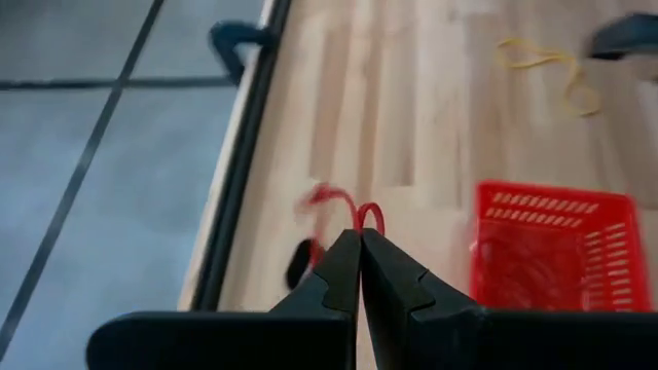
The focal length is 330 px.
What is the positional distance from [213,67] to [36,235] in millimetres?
1118

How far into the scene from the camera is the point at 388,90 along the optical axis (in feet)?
1.296

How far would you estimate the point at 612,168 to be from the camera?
0.312 metres

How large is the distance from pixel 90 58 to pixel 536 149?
7.746ft

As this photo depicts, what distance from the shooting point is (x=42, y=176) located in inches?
63.21

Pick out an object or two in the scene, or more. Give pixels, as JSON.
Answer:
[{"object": "red rubber band", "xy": [353, 207]}]

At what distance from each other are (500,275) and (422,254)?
0.223 ft

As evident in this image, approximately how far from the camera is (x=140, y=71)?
178.5cm

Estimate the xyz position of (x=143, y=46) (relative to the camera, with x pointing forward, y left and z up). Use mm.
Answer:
(1867, 1062, 798)

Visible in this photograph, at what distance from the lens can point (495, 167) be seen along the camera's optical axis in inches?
13.15

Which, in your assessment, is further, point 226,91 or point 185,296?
point 226,91

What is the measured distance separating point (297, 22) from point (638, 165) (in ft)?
1.409

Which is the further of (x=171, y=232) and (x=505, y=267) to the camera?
(x=171, y=232)

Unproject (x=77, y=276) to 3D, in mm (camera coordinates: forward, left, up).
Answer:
(1348, 1038, -366)

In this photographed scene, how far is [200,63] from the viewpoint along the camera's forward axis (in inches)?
67.72

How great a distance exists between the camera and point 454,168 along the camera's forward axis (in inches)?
13.44

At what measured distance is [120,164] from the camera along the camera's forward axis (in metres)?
1.539
